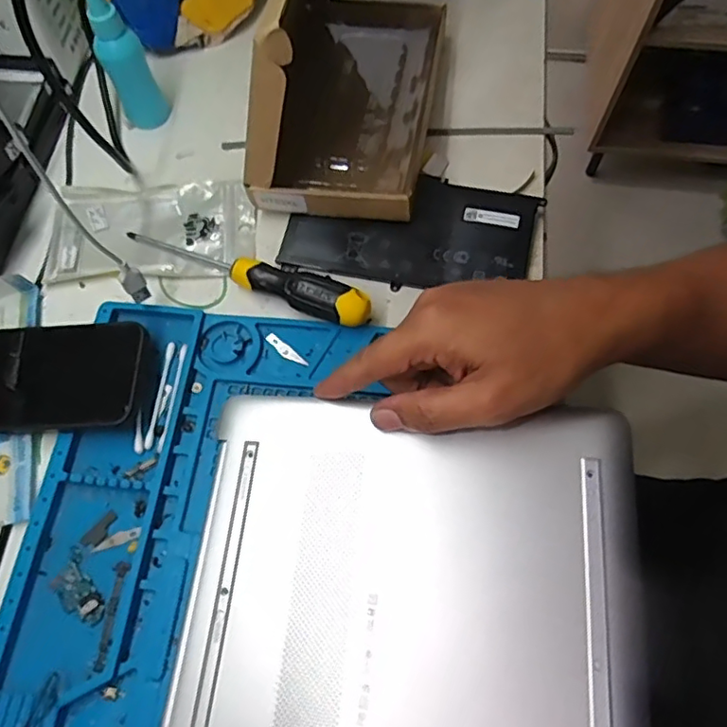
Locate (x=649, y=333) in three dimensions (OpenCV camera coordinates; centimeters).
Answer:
(15.5, -1.6, 31.9)

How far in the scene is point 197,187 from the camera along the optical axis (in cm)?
48.1

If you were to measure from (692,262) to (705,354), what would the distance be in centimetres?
5.9

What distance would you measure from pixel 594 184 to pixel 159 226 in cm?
124.7

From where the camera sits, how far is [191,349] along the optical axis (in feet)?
1.364

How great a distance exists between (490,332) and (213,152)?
0.319 metres

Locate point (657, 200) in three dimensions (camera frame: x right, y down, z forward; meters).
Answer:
(0.691, -0.384, 1.382)

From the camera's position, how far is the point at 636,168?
129.5cm

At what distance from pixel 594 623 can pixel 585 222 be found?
1398 mm

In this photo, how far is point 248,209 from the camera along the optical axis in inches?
18.07

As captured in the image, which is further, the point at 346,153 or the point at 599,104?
the point at 599,104

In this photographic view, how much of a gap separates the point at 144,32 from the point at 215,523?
0.457 meters

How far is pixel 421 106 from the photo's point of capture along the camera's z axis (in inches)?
19.24

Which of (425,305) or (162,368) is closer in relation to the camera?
(425,305)

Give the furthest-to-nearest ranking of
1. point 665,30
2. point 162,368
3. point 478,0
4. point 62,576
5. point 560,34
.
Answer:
point 560,34
point 665,30
point 478,0
point 162,368
point 62,576

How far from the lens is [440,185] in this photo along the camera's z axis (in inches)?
17.85

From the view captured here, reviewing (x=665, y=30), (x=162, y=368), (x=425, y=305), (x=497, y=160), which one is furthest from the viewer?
(x=665, y=30)

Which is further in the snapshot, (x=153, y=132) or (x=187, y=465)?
(x=153, y=132)

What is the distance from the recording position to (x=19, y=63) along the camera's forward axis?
1.657 ft

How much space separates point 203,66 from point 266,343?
282mm

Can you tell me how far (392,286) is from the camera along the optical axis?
1.427 feet

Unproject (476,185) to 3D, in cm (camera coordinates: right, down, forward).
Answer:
(8.7, -13.7, 45.3)

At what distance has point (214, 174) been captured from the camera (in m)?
0.485
